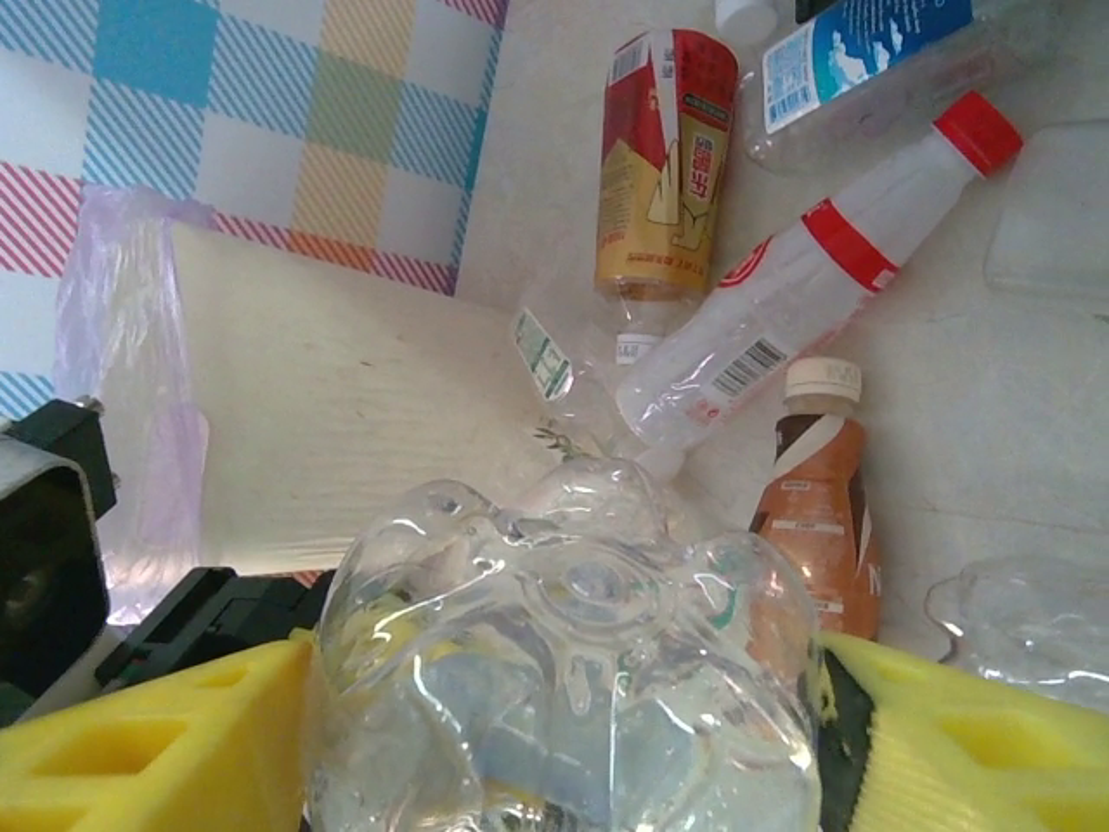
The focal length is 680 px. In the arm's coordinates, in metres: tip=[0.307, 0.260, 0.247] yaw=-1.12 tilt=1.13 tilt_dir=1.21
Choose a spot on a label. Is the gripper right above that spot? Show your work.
Label: pixel (548, 364)
Where the gripper would land: (557, 675)
Error right in the picture ~ -0.256 m
Error up in the picture ~ 0.154 m
Picture right, in the arm's axes = (cos(yaw), sin(yaw)) = (cos(-1.12), sin(-1.12)) = (0.436, -0.900)
Picture up, in the arm's axes = (-sin(yaw), cos(yaw)) = (0.900, 0.436)
Move = error right * picture right + error up * picture up = -0.256 * (0.436, -0.900) + 0.154 * (0.900, 0.436) = (0.027, 0.298) m
Target = tip + move = (0.307, 0.260) + (0.027, 0.298) = (0.334, 0.558) m
Distance to move = sqrt(0.027**2 + 0.298**2) = 0.299 m
Lined up (within 0.02 m)? 0.299 >= 0.02, so no
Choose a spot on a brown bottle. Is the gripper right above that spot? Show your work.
Brown bottle: pixel (815, 512)
Where the gripper would land: (557, 675)
Error right in the picture ~ -0.089 m (measured parallel to the ground, though from here the point appears right of the landing spot)
Error up in the picture ~ 0.043 m
Picture right, in the arm's axes = (cos(yaw), sin(yaw)) = (cos(-1.12), sin(-1.12)) = (0.436, -0.900)
Picture up, in the arm's axes = (-sin(yaw), cos(yaw)) = (0.900, 0.436)
Move = error right * picture right + error up * picture up = -0.089 * (0.436, -0.900) + 0.043 * (0.900, 0.436) = (0.000, 0.099) m
Target = tip + move = (0.307, 0.260) + (0.000, 0.099) = (0.307, 0.359) m
Distance to move = sqrt(0.000**2 + 0.099**2) = 0.099 m
Lined up (within 0.02 m)? 0.099 >= 0.02, so no
